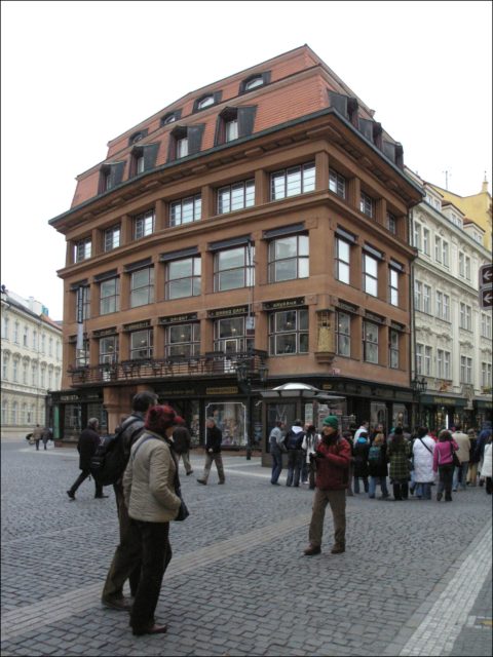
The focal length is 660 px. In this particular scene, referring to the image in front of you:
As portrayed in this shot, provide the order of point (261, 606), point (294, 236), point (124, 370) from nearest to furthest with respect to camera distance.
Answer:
1. point (261, 606)
2. point (294, 236)
3. point (124, 370)

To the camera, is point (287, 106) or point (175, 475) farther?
point (287, 106)

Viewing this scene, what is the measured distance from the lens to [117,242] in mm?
42531

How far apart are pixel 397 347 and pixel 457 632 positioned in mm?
35835

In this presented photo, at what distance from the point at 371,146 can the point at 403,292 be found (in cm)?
992

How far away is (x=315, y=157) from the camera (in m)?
31.7

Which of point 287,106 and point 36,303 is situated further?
point 287,106

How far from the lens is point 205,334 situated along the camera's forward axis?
114 feet

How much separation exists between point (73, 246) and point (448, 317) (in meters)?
27.0

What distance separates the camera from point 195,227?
3578cm

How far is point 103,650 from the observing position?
16.3 ft

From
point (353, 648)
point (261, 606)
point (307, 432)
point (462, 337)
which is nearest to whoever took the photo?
point (353, 648)

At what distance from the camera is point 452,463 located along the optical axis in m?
15.1

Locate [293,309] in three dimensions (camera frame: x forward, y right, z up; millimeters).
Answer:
(32062, 2259, 919)

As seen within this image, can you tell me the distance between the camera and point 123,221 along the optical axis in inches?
1593

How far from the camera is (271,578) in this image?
7.18m

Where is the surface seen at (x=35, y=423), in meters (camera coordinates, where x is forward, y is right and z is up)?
(6.86, -2.18, -0.98)

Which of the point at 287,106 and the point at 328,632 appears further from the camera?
the point at 287,106

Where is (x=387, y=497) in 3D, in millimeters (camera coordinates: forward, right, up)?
(15289, 3256, -3895)

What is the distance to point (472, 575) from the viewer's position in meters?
5.91

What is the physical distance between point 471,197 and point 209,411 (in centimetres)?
2719

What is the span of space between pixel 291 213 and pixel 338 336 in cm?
644

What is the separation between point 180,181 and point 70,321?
585 inches
